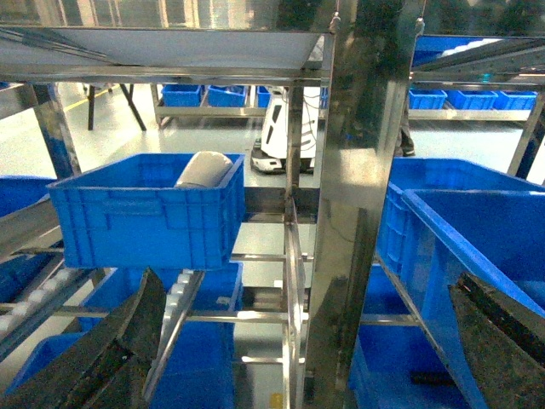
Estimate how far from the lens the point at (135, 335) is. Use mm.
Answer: About 80 millimetres.
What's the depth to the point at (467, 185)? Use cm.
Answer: Roughly 93.1 centimetres.
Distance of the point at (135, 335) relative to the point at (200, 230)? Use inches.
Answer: It comes to 21.9 inches.
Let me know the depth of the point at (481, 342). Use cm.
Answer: 8.7 centimetres, roughly.
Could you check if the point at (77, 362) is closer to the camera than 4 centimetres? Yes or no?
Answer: No
